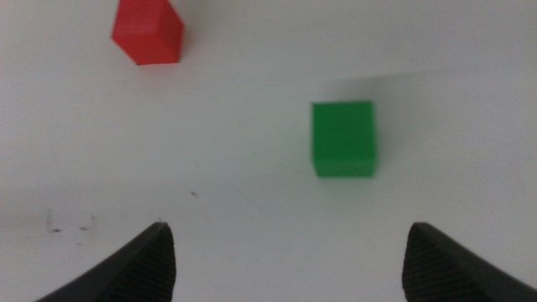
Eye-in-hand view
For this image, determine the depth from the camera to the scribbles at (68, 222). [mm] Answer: It's roughly 375 millimetres from the lens.
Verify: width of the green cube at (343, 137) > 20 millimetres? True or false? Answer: True.
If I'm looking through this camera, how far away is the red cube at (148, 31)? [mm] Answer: 366 millimetres, roughly.
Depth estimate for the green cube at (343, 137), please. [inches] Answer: The depth is 11.6 inches.
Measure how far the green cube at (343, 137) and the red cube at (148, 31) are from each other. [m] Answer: Just about 0.214 metres.
